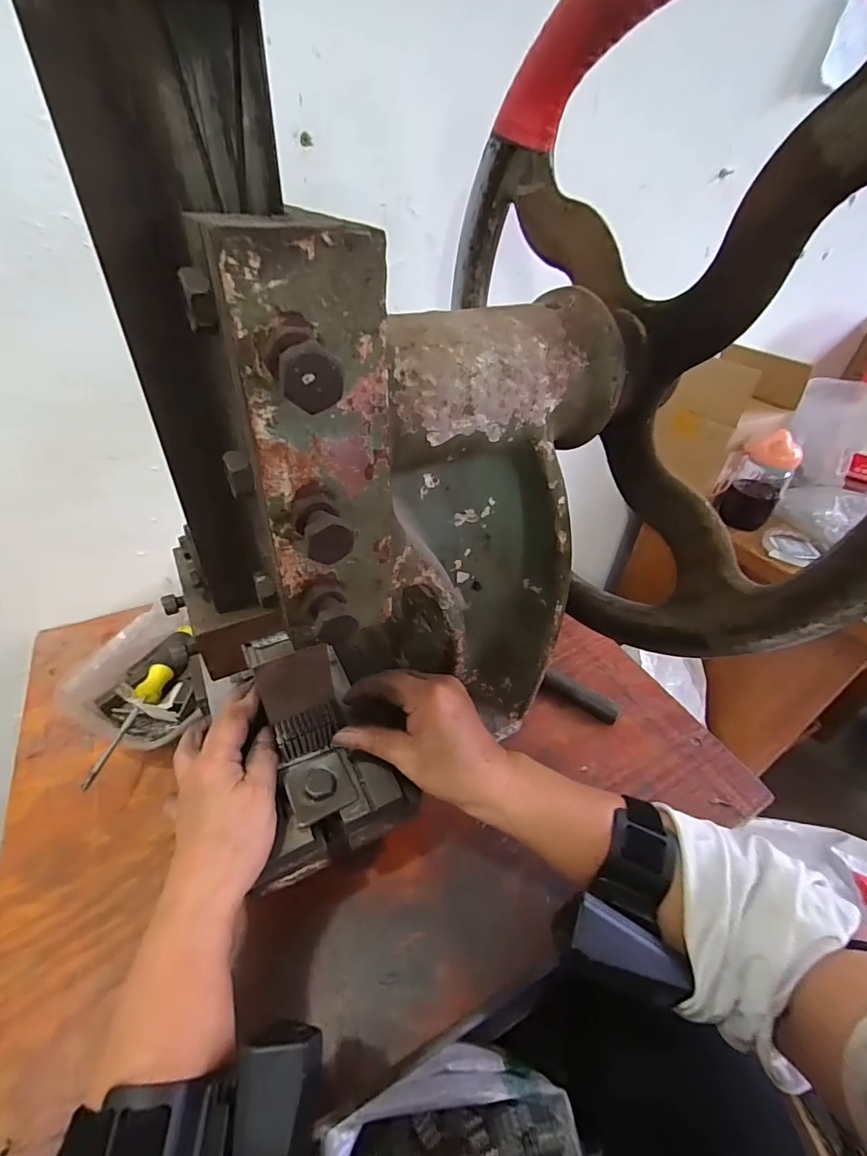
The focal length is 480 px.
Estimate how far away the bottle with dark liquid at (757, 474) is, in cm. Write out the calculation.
Endpoints: (784, 429), (728, 527)
Physical size ≈ 17.6 cm
Size in pixels = √((784 − 728)² + (527 − 429)²) = 113 px
Depth = focal length × physical size / size in pixels = 480 × 17.6 / 113 = 74.8 cm
